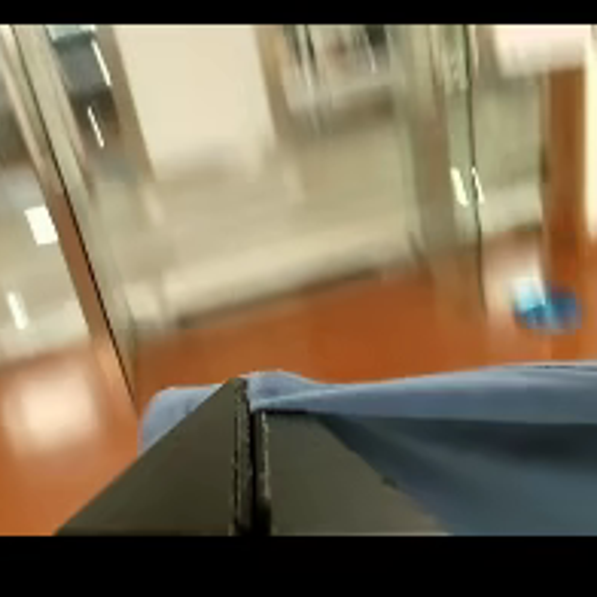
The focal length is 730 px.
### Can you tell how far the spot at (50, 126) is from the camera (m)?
Approx. 1.42 m

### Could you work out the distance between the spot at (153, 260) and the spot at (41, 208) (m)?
Approx. 0.26 m

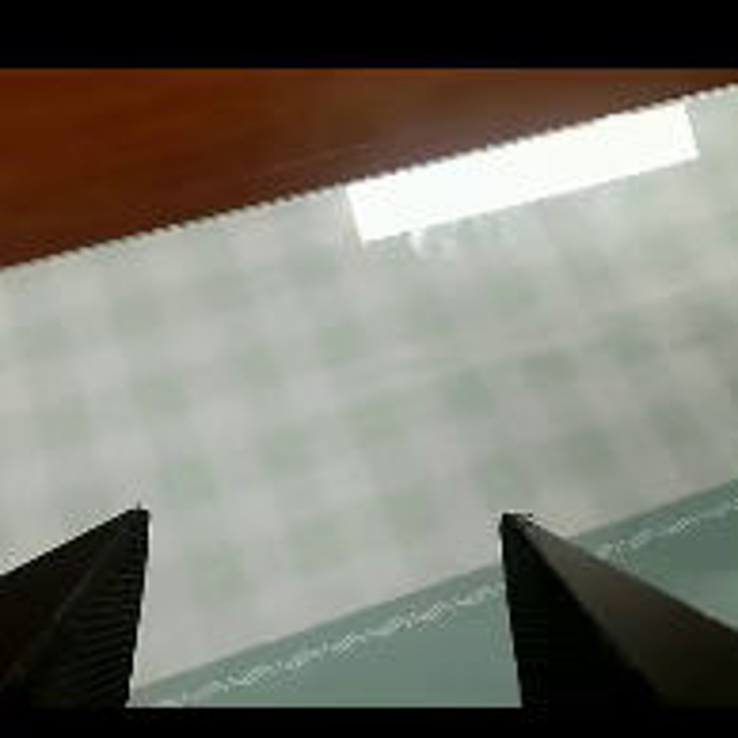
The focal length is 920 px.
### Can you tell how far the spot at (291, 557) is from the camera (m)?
Approx. 0.67 m

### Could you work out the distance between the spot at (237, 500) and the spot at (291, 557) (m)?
Approx. 0.06 m

